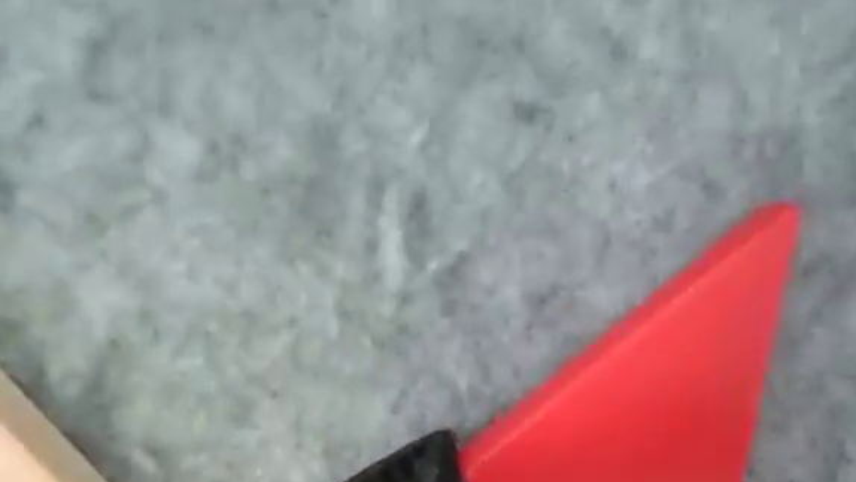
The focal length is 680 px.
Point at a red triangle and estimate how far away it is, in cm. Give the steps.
Position in the image: (612, 472)
Opposite edges: (513, 408), (747, 457)
Size in pixels = √((747 - 513)² + (457 - 408)²) = 239 px
True size ≈ 4.0 cm
Distance from the camera = focal length × true size / size in pixels = 680 × 4.0 / 239 = 11.4 cm
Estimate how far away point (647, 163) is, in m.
0.109
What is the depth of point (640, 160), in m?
0.108
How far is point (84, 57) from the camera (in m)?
0.096
